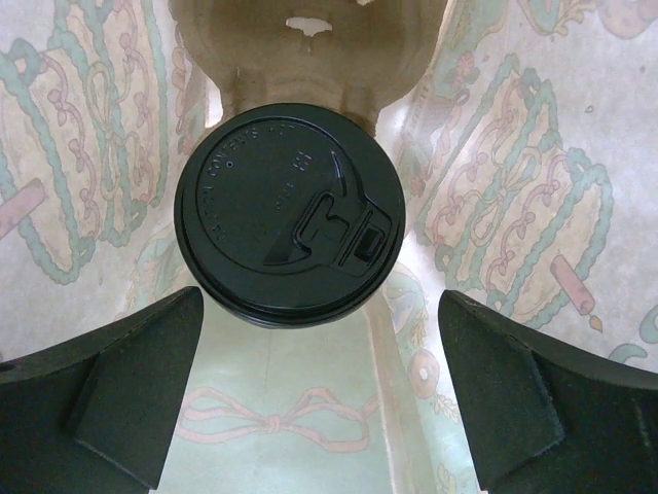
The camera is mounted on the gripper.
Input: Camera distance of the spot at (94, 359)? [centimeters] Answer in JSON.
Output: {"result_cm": 8.1}
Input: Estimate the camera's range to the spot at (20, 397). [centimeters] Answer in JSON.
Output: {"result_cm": 6.0}
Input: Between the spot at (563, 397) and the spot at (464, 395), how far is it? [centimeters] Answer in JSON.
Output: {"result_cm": 5.3}
